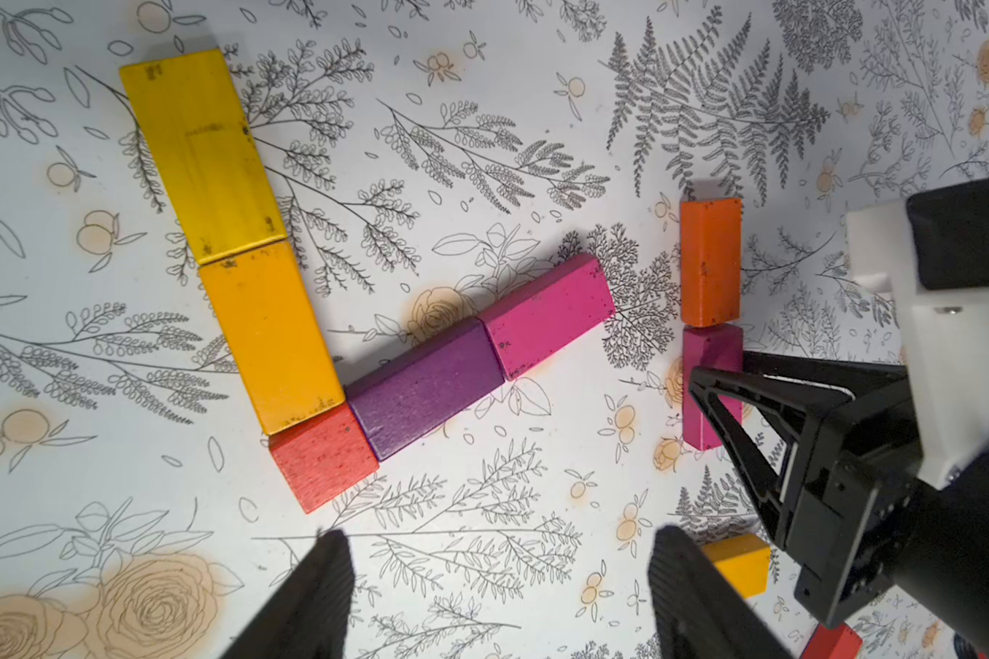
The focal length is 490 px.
Move the jaws to point at the yellow block at pixel column 189, row 114: how far each way (millimeters)?
Answer: 96 to the left, then 60 up
How far to go forward till I'm level with the magenta block at pixel column 554, row 308 (millimeters)?
Answer: 124
For alignment with the red block at pixel column 321, row 451, is a left correction of the hand required? Answer yes or no.
Answer: yes
Along the tool's pointing axis, how far past the tip is the yellow block at pixel column 189, row 114 (millimeters)?
Answer: 96
How much lateral travel brings the tool tip in line with the magenta block at pixel column 554, row 308 (millimeters)?
Answer: 26 to the right
The purple block at pixel column 437, row 378 sits on which side of the fingers, left or right?
Answer: left
